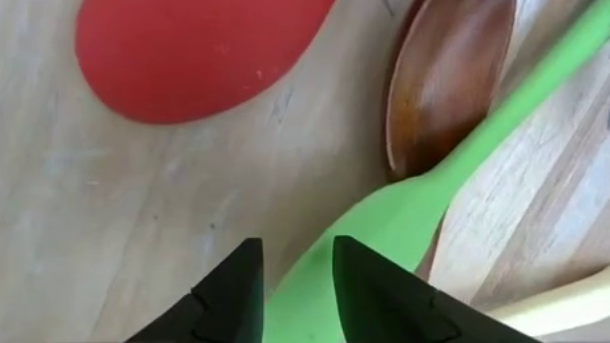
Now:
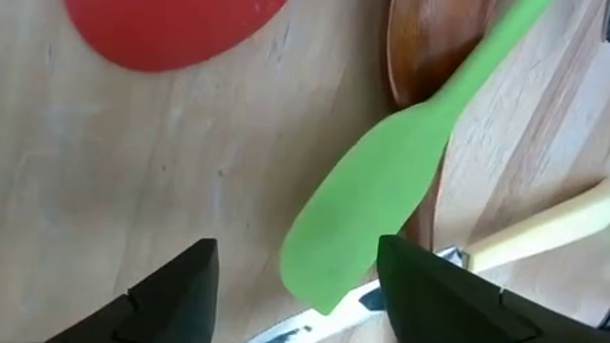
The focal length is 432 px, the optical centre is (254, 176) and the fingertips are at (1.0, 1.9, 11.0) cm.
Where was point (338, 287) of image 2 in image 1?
out of view
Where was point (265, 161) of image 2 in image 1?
[257, 217]
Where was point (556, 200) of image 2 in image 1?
[561, 280]
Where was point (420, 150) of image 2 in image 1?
[416, 219]
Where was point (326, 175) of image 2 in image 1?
[317, 238]
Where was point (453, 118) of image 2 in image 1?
[453, 190]
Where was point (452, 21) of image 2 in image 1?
[455, 99]
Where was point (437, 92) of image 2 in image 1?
[437, 166]
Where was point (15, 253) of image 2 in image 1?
[0, 285]
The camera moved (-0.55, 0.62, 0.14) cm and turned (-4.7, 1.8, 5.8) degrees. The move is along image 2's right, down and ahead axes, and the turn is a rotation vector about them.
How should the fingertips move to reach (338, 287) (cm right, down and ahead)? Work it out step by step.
In image 1: out of view, so can't triangulate
Depth by eye ≈ 13.3 cm
Right of the camera = (x - centre x) · depth / focal length = (338 - 254) · 13.3 / 432 = 2.6 cm
Down from the camera = (y - centre y) · depth / focal length = (287 - 176) · 13.3 / 432 = 3.4 cm
From the fingertips = (right, down, depth) - fingertips = (2.6, 3.4, 13.3) - (1.0, 1.9, 11.0) = (1.6, 1.5, 2.3) cm
Would the fingertips close on that exact spot? no
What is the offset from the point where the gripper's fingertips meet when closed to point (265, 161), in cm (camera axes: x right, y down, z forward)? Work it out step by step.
In image 1: (257, 217)
Lens distortion: small
Corrected for the turn = (257, 217) rotated by (4.7, -1.8, -5.8) degrees = (246, 182)
Disparity in y = 182 - 161 = 21 px
Pixels from centre = 182 - 176 = 6 px
Depth = (focal length · move down - pixels from centre · move ahead) / disparity = (432 · 0.62 - 6 · 0.14) / 21 = (267.84 - 0.84) / 21 = 267 / 21 = 12.7 cm
Right of the camera = (x - centre x) · depth / focal length = (265 - 254) · 12.7 / 432 = 0.3 cm
Down from the camera = (y - centre y) · depth / focal length = (161 - 176) · 12.7 / 432 = -0.4 cm
From the fingertips = (right, down, depth) - fingertips = (0.3, -0.4, 12.7) - (1.0, 1.9, 11.0) = (-0.7, -2.3, 1.7) cm
Would the fingertips close on that exact spot? no
